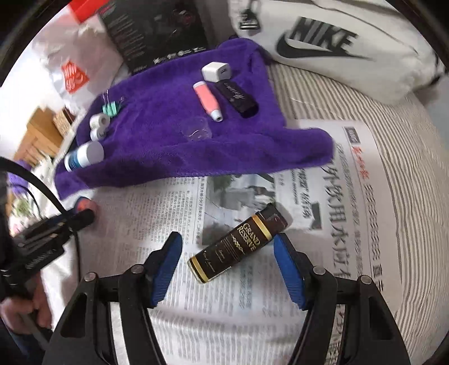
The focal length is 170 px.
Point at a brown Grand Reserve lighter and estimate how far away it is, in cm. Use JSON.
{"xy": [250, 236], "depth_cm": 11.9}
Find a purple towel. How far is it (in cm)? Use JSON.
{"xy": [131, 164], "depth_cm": 14.2}
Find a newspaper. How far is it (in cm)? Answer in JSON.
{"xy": [242, 317], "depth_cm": 10.2}
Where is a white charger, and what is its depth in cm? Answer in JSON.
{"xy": [214, 71], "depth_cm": 19.0}
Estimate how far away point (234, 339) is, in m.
0.09
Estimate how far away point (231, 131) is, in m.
0.17
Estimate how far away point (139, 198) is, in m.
0.17
